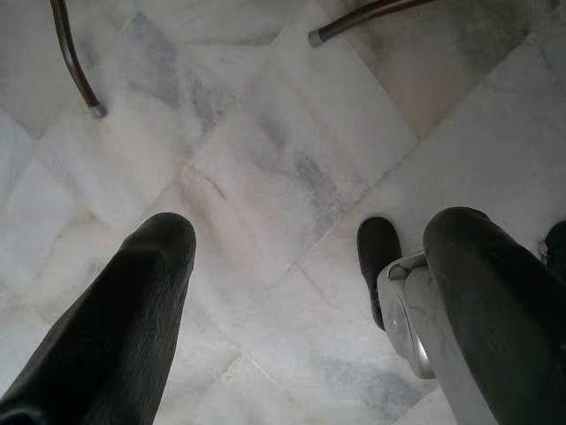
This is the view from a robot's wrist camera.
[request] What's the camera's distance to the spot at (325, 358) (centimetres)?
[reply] 62.9 centimetres
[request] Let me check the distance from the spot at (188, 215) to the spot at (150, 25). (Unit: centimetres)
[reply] 35.3 centimetres
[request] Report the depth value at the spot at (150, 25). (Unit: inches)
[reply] 25.9 inches
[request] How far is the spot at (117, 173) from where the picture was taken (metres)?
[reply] 0.675 metres
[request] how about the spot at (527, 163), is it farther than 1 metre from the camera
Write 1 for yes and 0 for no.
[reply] 0
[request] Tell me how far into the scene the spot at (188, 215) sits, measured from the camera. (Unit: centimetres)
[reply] 65.7 centimetres
